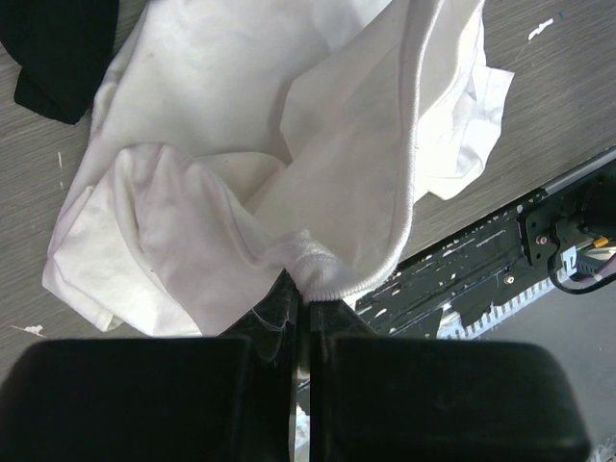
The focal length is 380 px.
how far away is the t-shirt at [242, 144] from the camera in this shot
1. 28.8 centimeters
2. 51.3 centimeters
1
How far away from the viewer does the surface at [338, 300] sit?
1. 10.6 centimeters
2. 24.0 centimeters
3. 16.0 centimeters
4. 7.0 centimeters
1
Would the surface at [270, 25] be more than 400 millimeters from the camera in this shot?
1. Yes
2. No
2
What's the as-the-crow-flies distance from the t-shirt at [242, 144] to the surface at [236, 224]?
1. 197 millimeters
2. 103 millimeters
2
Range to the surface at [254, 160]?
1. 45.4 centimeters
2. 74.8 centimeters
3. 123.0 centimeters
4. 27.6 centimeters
4
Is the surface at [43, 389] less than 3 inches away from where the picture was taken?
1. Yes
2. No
1
